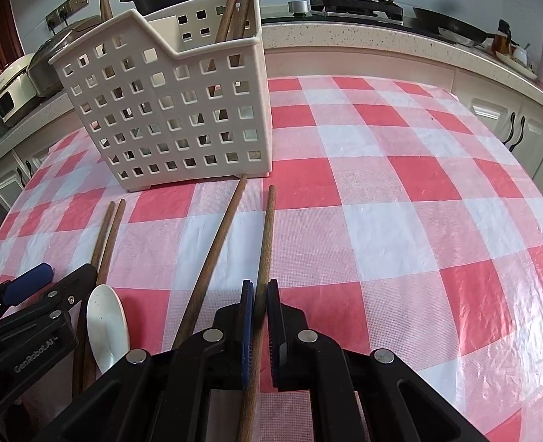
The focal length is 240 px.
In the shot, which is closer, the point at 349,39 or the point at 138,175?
the point at 138,175

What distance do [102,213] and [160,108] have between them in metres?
0.119

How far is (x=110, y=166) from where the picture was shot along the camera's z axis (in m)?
0.174

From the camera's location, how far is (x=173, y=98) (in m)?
0.134

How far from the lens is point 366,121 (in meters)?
0.241

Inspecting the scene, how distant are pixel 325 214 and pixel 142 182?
0.508ft

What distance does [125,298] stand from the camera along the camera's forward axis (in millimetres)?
133

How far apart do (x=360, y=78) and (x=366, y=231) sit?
0.323m

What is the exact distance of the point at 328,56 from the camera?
32.5 cm

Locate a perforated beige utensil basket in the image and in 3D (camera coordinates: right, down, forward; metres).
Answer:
[178,117], at (-0.062, -0.070, 0.146)

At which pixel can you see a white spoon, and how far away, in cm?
[105,323], 10.4 cm

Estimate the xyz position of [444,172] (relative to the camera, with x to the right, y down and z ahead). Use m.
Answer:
(0.160, -0.046, 0.181)

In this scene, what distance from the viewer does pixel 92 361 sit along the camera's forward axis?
103 millimetres

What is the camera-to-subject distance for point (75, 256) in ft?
0.525

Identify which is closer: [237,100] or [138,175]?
[237,100]

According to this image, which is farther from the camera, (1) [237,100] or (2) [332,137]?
(2) [332,137]

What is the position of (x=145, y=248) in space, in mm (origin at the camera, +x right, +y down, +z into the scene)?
(-89, 20, 158)

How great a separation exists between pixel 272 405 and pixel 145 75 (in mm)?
197

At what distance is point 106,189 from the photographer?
214mm
